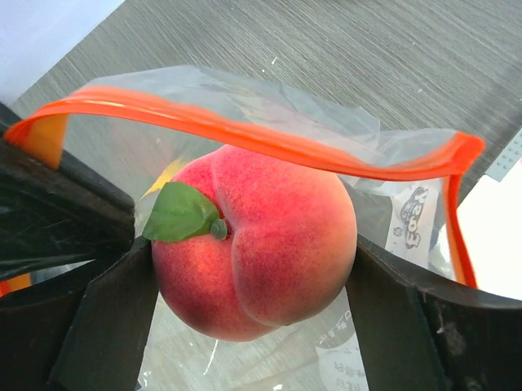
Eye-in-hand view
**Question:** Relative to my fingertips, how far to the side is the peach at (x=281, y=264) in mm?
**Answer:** My estimate is 10 millimeters to the right.

